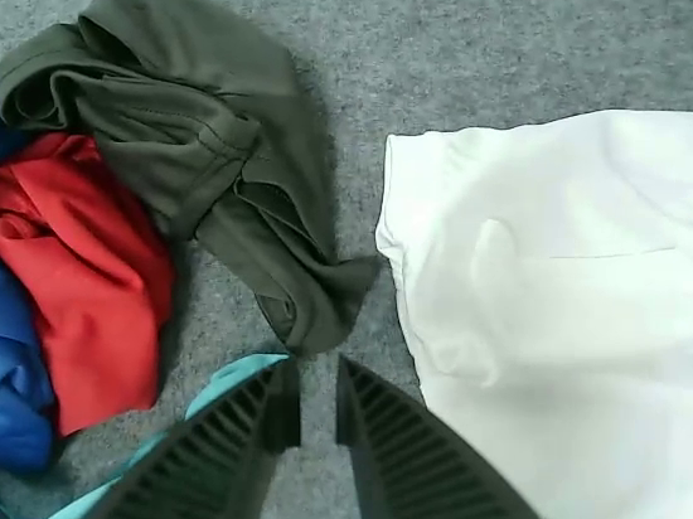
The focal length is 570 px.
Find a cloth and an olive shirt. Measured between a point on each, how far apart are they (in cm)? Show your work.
Cloth: pixel (76, 237), depth ≈ 24.6 cm
Olive shirt: pixel (190, 102), depth ≈ 24.0 cm
Offset across the image ≈ 7.6 cm
Depth offset = 24.6 - 24.0 = 0.6 cm
Distance = sqrt(offset across the image^2 + depth offset^2) = sqrt(7.6^2 + 0.6^2) = 7.6 cm
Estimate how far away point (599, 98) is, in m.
0.305
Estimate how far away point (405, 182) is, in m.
0.295
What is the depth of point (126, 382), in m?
0.258
